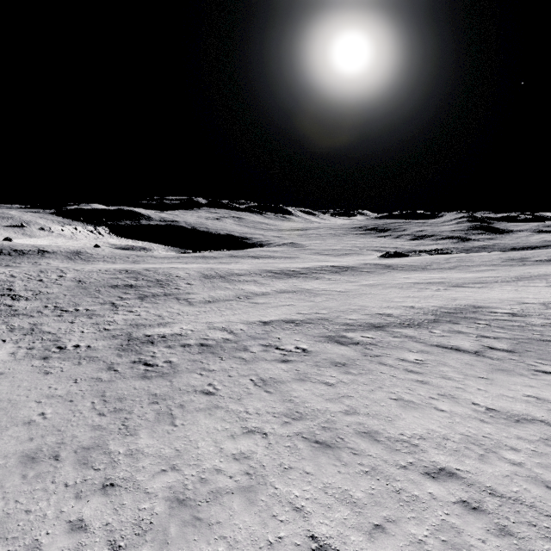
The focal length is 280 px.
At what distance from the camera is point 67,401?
12.3 metres

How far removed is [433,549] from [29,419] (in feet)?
47.0

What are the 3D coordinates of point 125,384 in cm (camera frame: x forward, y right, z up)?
(1351, -737, -534)

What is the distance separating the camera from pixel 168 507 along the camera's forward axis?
6855 mm

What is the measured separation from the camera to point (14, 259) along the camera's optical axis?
7306cm

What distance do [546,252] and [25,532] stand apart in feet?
248

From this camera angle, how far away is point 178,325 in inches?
917

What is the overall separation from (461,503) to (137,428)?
10.1 m

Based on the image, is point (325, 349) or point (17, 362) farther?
point (17, 362)

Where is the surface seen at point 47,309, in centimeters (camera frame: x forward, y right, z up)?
(2872, -2374, -354)

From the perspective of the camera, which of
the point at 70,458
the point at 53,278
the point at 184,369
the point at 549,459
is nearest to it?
the point at 549,459

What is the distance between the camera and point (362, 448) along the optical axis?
8367mm

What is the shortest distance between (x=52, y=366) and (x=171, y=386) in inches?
364

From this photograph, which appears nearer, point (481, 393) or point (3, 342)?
point (481, 393)

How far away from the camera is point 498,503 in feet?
21.3

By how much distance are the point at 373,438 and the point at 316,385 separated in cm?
366

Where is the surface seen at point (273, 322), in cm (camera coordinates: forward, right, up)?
(2216, -17, -377)

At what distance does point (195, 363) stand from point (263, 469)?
857cm

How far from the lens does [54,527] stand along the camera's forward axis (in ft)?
21.5

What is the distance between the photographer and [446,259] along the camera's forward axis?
5884 centimetres

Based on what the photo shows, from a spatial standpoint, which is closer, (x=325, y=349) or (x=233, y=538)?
(x=233, y=538)

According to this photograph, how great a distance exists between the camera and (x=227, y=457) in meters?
8.33

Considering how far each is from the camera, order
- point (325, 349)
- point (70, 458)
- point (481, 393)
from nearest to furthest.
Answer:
point (70, 458) → point (481, 393) → point (325, 349)
